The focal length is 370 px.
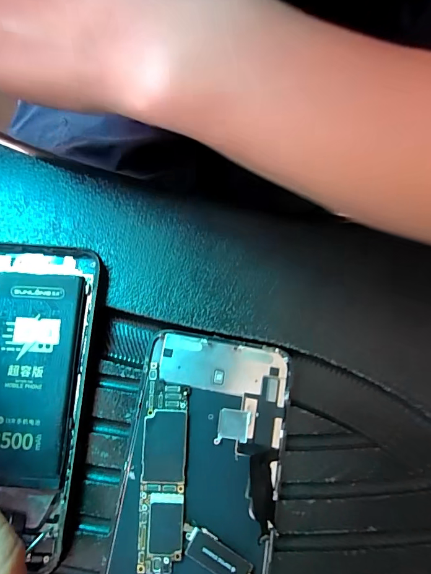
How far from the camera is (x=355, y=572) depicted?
158mm

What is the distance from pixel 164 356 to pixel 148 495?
0.064 metres

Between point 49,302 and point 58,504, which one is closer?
point 58,504

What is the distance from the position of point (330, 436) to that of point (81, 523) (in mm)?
124

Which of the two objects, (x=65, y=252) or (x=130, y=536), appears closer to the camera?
(x=130, y=536)

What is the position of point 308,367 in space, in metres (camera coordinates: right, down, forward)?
(0.046, 0.041, 0.185)

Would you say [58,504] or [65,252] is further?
[65,252]

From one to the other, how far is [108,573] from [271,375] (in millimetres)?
115

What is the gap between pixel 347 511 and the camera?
0.542ft

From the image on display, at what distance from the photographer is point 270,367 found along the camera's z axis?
183 millimetres

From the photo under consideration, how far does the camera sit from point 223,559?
0.150 meters

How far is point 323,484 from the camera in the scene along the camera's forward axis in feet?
0.555

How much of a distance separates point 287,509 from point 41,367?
134 mm

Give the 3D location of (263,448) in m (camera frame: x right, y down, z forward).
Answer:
(0.022, 0.076, 0.170)

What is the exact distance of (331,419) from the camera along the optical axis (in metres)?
0.181

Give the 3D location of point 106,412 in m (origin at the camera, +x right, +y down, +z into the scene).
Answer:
(-0.054, 0.062, 0.174)

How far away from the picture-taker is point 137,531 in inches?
6.06

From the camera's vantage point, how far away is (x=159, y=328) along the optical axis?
0.620 ft

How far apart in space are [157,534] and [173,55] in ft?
0.642

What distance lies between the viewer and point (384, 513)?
0.165m

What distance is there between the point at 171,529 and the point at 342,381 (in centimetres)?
10.6
